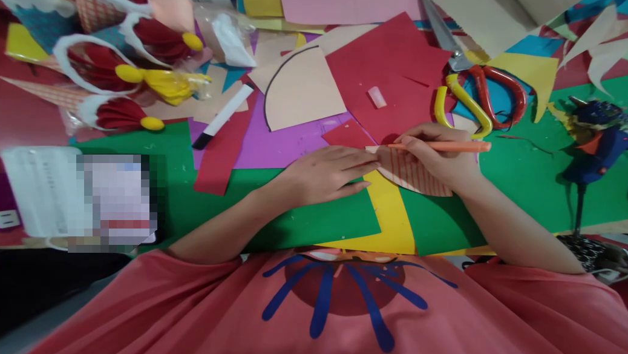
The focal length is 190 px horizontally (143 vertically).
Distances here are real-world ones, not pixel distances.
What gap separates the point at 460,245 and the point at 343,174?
0.24 m

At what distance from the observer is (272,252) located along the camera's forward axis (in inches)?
11.35

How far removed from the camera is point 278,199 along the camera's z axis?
226mm

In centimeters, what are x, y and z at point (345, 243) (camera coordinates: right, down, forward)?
(4.8, 12.9, 27.8)

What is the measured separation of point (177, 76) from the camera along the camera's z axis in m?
0.24

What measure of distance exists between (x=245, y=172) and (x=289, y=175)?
0.08m

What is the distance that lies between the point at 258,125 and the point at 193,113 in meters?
0.08

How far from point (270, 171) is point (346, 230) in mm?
150

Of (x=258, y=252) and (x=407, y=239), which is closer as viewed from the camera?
(x=407, y=239)

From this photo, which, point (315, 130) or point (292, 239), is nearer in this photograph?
point (315, 130)

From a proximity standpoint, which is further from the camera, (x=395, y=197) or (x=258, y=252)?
(x=258, y=252)

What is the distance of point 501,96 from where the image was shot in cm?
20.9

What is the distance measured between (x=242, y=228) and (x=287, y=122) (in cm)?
18.0

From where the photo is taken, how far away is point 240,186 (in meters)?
0.28

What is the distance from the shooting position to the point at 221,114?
26.0 cm

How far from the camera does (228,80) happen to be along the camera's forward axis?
261 millimetres

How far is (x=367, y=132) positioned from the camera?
240mm

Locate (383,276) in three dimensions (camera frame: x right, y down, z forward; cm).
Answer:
(7.7, 14.5, 20.2)

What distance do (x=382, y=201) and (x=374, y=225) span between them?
47 mm

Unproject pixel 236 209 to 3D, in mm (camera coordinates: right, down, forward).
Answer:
(-87, 50, 240)

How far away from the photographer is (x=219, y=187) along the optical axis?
0.930 ft
